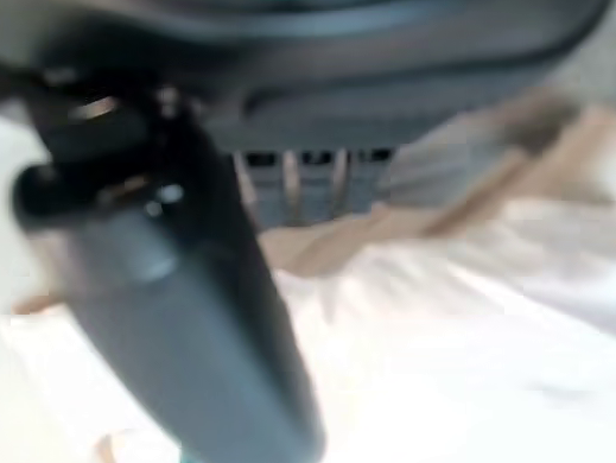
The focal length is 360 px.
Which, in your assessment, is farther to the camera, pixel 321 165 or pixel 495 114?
pixel 495 114

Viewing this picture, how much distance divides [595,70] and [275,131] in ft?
2.431

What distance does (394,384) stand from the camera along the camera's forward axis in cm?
26.3

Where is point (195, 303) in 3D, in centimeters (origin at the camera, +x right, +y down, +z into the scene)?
(-2.0, 1.3, 6.3)

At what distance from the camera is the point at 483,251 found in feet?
0.941

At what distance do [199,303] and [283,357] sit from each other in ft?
0.091

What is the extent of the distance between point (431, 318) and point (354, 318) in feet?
0.193

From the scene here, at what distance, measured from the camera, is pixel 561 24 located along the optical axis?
48 millimetres

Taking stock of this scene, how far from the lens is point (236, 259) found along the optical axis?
67 millimetres

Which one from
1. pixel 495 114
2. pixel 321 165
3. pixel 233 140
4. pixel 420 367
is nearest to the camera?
pixel 233 140

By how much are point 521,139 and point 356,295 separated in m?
0.611

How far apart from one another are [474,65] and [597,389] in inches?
13.13

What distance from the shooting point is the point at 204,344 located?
68 mm

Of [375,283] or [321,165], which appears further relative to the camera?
[375,283]

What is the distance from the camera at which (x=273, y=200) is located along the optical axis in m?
0.129

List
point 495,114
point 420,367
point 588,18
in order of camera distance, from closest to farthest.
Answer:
1. point 588,18
2. point 420,367
3. point 495,114

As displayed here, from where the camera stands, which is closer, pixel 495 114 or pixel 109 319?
pixel 109 319

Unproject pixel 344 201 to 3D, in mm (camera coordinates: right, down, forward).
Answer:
(14, -11, 132)

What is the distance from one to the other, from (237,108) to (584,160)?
49.9 cm

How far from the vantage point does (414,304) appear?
269 millimetres

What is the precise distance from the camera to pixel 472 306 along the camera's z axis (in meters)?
0.264

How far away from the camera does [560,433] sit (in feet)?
0.890

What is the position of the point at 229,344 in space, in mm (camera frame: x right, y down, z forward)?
(-15, 22, 70)
